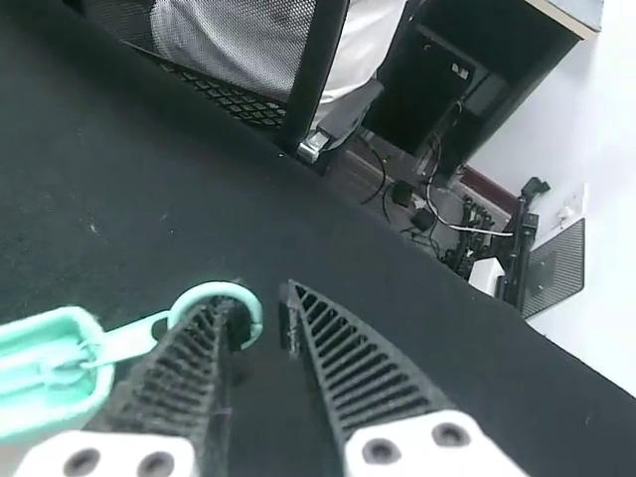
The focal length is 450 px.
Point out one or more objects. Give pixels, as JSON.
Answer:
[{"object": "pull ring", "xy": [214, 303]}]

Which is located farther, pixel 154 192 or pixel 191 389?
pixel 154 192

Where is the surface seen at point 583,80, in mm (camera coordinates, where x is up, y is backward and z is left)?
(427, -1286, -771)

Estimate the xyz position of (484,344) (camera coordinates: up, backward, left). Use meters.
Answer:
(-0.104, -0.418, -0.159)

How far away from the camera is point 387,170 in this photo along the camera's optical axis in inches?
64.15

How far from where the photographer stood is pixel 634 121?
1243mm

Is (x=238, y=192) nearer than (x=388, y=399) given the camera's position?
No

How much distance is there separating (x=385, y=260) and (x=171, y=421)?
1.190 ft

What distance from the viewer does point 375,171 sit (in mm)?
1622

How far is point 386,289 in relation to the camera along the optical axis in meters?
0.41

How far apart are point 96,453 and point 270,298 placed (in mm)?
297

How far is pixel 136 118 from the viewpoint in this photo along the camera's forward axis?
430 millimetres

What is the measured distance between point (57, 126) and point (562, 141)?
1.44 m

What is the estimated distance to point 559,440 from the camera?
38.6cm

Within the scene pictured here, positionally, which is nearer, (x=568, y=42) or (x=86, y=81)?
(x=86, y=81)

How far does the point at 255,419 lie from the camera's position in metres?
0.31

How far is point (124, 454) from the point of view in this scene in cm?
7.2

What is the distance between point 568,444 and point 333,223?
280 mm
